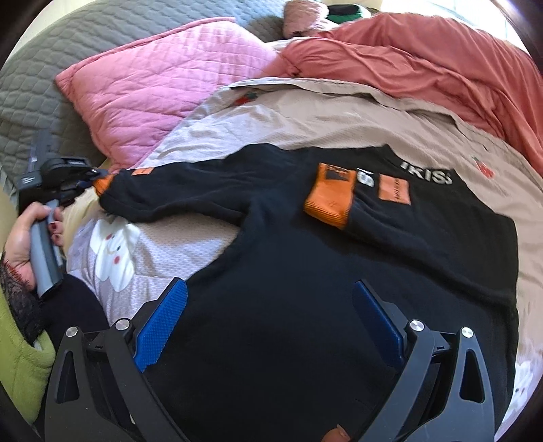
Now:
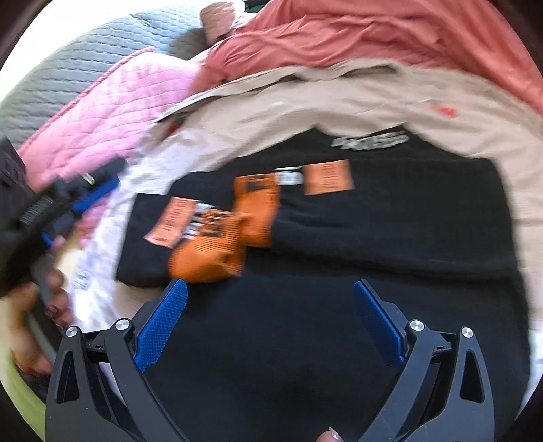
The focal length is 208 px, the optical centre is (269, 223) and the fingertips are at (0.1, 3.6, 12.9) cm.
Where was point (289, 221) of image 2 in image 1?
[365, 212]
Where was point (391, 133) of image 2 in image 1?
[442, 173]
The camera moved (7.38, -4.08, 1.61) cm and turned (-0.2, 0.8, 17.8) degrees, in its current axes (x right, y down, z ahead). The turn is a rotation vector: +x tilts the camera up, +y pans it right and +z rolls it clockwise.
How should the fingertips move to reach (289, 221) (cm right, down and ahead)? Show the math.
Same point in image 1: (365, 212)
Lens distortion: too large to triangulate
Estimated depth ~ 19.2 cm
Right of the camera = (x - centre x) * depth / focal length = (289 - 269) * 19.2 / 208 = 1.8 cm
Down from the camera = (y - centre y) * depth / focal length = (221 - 223) * 19.2 / 208 = -0.2 cm
From the fingertips = (right, down, depth) - fingertips = (1.8, -0.2, 19.2) - (0.1, 3.6, 12.9) = (1.7, -3.8, 6.3) cm
Between the fingers? no
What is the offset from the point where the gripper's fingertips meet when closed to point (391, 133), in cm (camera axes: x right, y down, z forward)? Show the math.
Same point in image 1: (442, 173)
Lens distortion: too large to triangulate
Estimated depth ~ 21.5 cm
Right of the camera ~ 15.5 cm
Down from the camera ~ -11.5 cm
From the fingertips = (right, down, depth) - fingertips = (15.5, -11.5, 21.5) - (0.1, 3.6, 12.9) = (15.4, -15.1, 8.6) cm
Between the fingers? no
